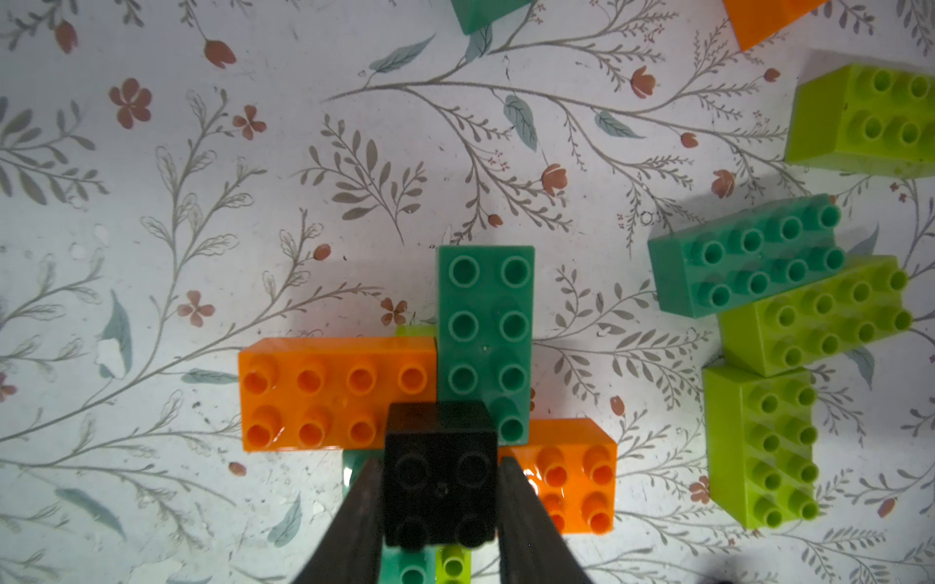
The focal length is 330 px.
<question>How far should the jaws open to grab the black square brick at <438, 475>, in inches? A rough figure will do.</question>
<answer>1 in</answer>
